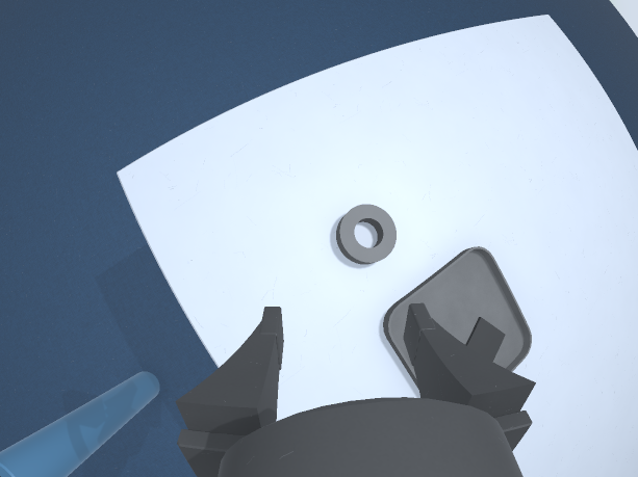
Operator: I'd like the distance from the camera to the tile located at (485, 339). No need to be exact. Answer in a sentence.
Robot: The tile located at (485, 339) lies at roughly 361 mm from the camera.
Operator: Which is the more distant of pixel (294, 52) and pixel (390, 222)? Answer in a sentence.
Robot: When pixel (294, 52) and pixel (390, 222) are compared by camera distance, the farther is pixel (294, 52).
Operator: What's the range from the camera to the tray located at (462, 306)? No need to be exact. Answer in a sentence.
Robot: The z-distance from the camera to the tray located at (462, 306) is 369 mm.
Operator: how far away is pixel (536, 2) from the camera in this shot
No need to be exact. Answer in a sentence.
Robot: From the viewpoint of this photo, pixel (536, 2) is 1609 mm away.
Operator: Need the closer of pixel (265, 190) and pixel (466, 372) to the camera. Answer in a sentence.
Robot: From the camera's viewpoint, the closer of pixel (265, 190) and pixel (466, 372) is pixel (466, 372).
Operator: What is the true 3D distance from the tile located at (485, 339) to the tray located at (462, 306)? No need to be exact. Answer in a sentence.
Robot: Measured point to point, the tile located at (485, 339) and the tray located at (462, 306) are 53 mm apart.
